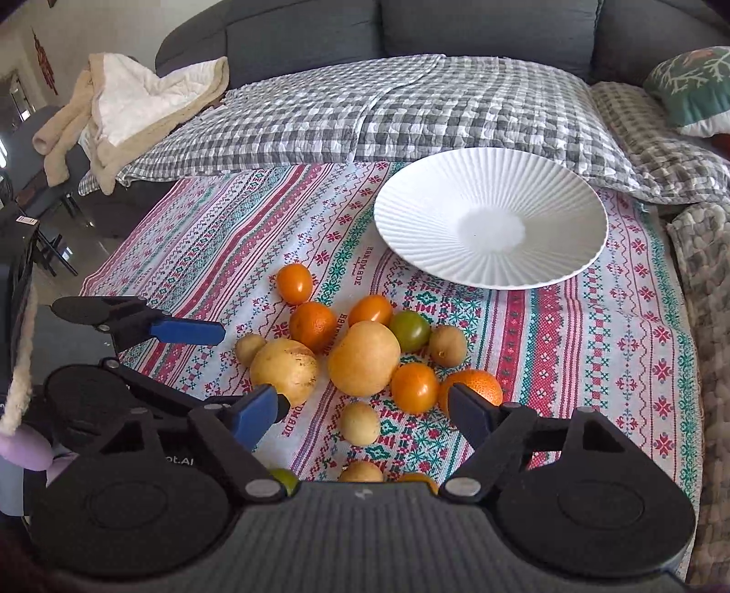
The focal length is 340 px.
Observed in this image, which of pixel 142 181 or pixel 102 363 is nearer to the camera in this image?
pixel 102 363

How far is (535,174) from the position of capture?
0.30 m

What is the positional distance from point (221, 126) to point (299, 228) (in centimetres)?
39.6

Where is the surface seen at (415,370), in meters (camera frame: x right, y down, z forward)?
(0.033, 0.037, 0.204)

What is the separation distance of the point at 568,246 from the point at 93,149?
53.28 inches

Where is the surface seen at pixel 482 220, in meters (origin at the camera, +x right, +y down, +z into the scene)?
(0.118, -0.088, 0.311)

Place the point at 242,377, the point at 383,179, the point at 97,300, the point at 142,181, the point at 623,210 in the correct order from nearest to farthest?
the point at 97,300, the point at 242,377, the point at 623,210, the point at 383,179, the point at 142,181

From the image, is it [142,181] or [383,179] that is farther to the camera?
[142,181]

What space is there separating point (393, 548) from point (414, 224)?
0.28m

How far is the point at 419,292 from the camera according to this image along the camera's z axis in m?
0.26

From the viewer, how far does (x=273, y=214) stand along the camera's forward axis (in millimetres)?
406

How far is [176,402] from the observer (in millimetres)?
130

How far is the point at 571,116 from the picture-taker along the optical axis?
1.122 ft

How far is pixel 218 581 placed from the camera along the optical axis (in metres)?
0.03

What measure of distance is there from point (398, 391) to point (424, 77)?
612mm

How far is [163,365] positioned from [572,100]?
676 mm

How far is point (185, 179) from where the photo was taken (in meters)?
0.58

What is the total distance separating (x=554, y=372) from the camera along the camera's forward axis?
0.20m

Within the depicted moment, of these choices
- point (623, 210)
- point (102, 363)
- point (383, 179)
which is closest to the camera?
point (102, 363)

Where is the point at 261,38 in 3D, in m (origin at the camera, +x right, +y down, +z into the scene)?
(-0.333, -0.896, 0.816)

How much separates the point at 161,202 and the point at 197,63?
839mm

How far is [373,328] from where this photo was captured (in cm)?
21.7
